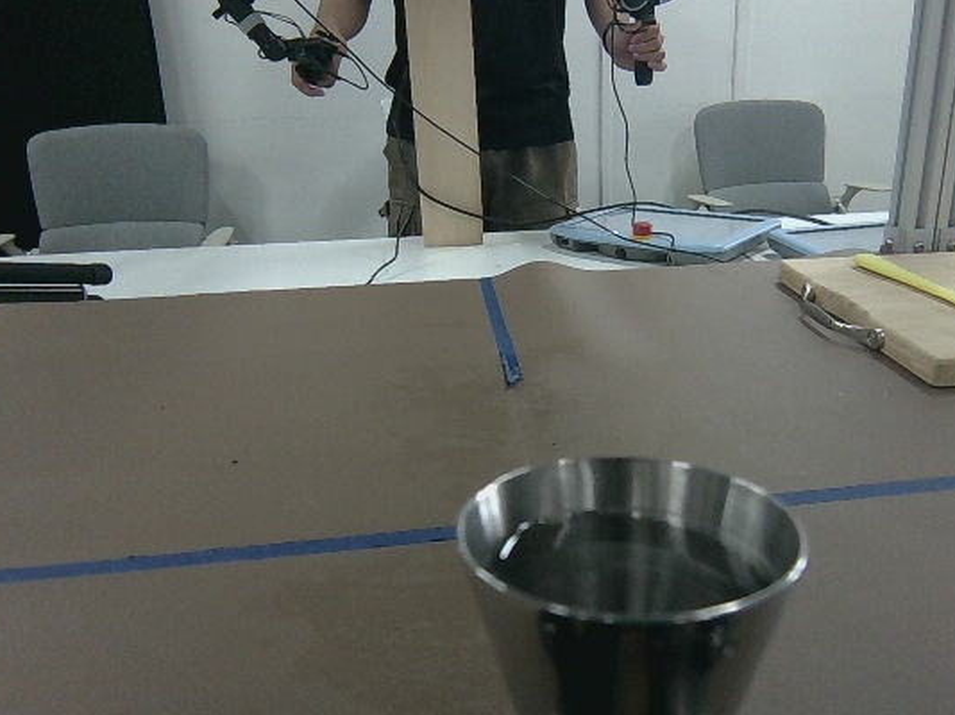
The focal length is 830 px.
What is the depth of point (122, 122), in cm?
222.3
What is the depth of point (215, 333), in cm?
59.4
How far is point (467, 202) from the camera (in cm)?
128.2
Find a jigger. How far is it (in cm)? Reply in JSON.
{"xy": [633, 580], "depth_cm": 20.9}
